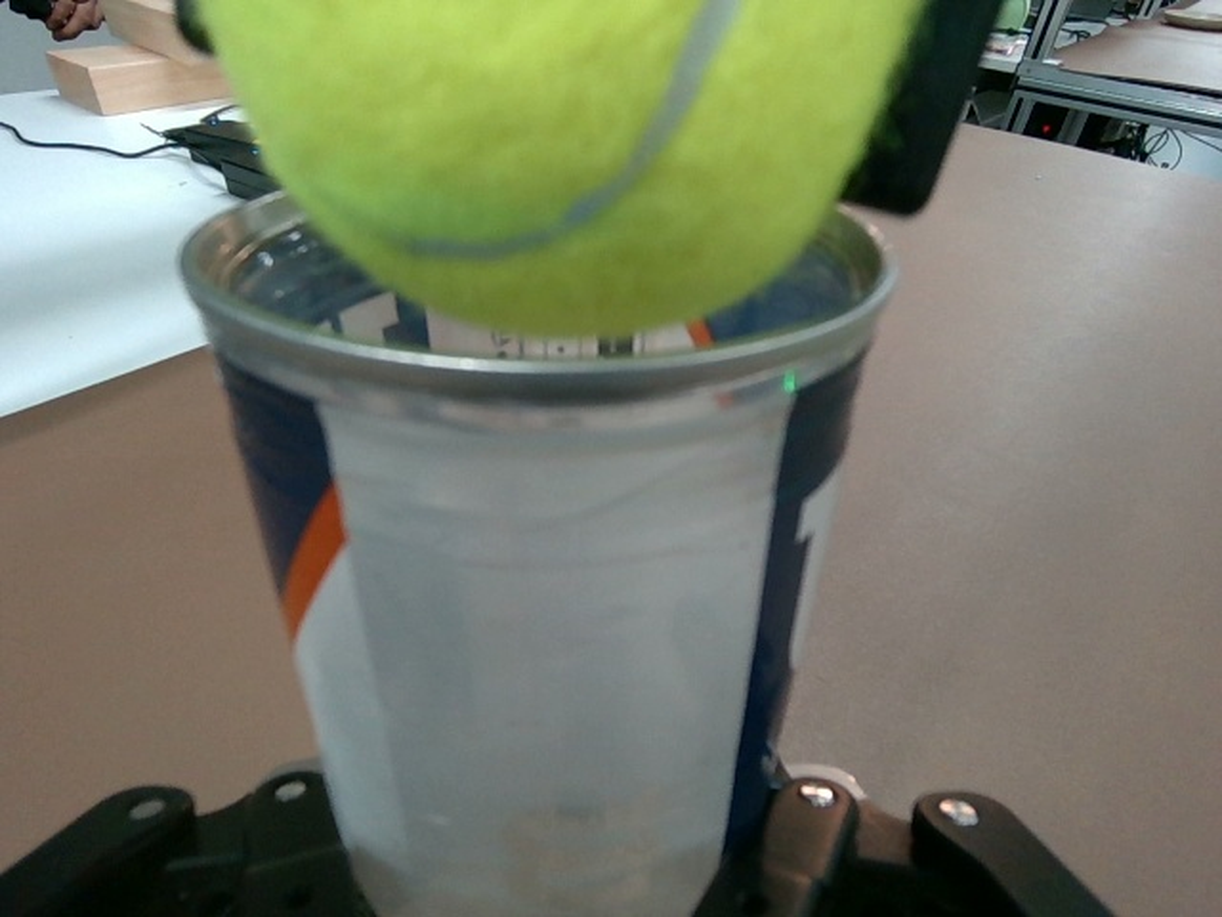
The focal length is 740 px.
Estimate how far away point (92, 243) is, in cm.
55.1
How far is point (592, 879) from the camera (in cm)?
10.3
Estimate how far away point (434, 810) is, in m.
0.097
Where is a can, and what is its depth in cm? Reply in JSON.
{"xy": [545, 549], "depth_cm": 7.8}
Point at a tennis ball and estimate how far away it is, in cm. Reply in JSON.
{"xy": [541, 167], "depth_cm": 6.9}
